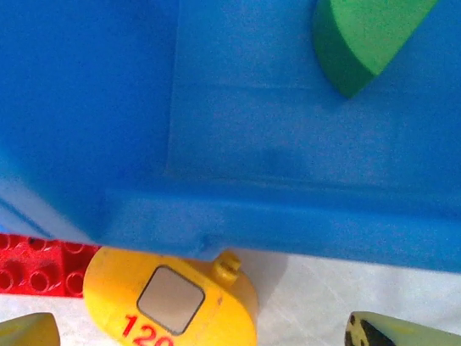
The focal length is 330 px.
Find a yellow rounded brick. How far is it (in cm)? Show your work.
Position in the image: (175, 326)
Opposite edges: (93, 318), (255, 324)
Apparent span = √((255 - 93)² + (324 - 318)²) = 162 px
Actual span ≈ 5.5 cm
Depth = focal length · actual span / apparent span = 330 · 5.5 / 162 = 11.2 cm
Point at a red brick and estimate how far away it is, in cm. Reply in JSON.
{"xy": [13, 262], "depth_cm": 13.4}
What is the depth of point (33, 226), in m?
0.08
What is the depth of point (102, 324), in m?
0.12
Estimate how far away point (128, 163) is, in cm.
9.6
